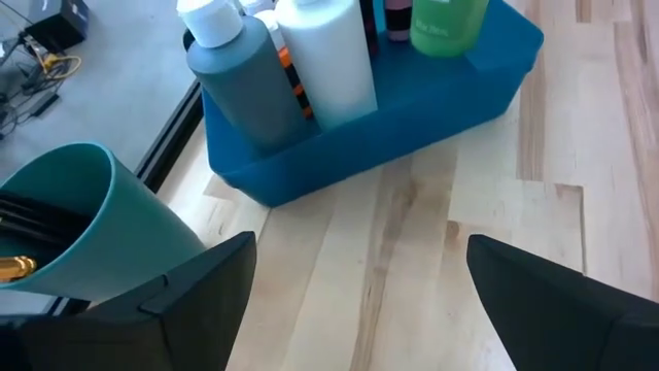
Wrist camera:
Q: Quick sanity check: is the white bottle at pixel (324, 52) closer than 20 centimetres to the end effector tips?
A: Yes.
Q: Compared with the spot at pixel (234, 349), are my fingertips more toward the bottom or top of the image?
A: Top.
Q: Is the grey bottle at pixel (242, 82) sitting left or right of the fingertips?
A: left
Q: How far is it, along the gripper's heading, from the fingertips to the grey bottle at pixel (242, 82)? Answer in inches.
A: 3.8
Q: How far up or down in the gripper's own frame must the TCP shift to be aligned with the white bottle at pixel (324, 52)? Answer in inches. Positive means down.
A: -2.5
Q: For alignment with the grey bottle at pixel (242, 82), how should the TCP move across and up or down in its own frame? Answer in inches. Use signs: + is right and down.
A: -2.4, -1.9
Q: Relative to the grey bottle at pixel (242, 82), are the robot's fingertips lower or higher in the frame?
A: Lower.
